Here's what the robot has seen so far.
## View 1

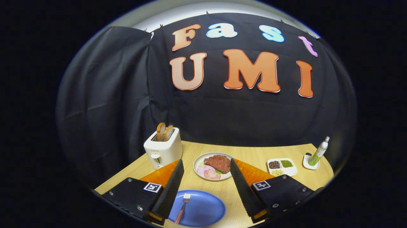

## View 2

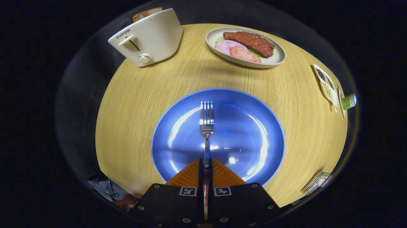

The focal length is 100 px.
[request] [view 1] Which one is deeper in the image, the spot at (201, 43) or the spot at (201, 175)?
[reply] The spot at (201, 43).
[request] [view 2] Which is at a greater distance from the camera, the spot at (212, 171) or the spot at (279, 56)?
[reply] The spot at (279, 56).
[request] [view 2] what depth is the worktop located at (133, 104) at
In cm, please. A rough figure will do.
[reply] 20 centimetres.
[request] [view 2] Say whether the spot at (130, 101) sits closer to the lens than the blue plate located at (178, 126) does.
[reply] No.
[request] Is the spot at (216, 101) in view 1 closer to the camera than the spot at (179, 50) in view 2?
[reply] No.
